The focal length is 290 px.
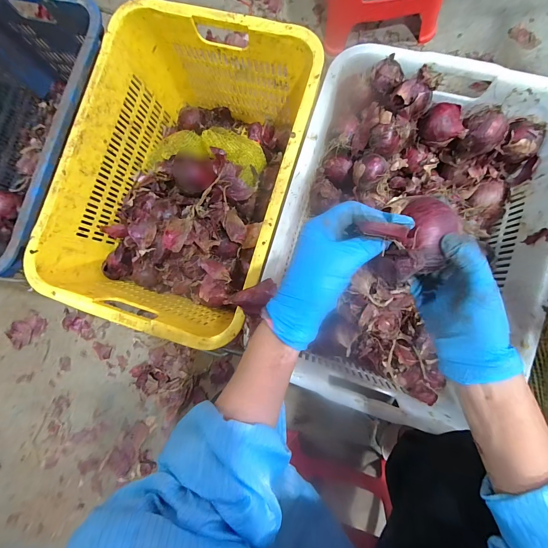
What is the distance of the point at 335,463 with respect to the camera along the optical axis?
2.458 feet

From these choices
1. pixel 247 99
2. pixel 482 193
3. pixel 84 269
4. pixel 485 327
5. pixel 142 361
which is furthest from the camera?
pixel 142 361

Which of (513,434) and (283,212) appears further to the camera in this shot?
(283,212)

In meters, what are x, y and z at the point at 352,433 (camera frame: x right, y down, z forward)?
(0.204, 0.410, 0.758)

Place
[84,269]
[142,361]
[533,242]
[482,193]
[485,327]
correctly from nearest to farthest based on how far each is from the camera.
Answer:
1. [485,327]
2. [533,242]
3. [482,193]
4. [84,269]
5. [142,361]

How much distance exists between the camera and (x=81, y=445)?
33.13 inches

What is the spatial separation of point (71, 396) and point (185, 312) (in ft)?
1.74

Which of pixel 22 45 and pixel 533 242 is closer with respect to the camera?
pixel 533 242

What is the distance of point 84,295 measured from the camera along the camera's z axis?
538 mm

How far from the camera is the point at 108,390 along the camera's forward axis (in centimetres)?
83.4

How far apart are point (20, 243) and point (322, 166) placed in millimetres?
625

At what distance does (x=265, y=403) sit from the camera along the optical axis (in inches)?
10.54

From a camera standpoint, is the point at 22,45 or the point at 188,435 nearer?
the point at 188,435

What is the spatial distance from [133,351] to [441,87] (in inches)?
44.72

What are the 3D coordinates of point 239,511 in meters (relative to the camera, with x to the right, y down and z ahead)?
(-0.028, 0.193, 0.243)

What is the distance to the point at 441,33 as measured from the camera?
0.78 metres

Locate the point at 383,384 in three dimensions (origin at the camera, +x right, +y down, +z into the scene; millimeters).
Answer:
(206, 207, 549)

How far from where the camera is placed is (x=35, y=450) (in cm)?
83.3

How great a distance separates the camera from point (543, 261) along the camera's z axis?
45.6 cm

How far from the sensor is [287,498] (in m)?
0.35

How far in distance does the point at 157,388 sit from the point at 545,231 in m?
0.92

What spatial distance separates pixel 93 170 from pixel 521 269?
0.85 m

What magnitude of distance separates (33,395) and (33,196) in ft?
2.08
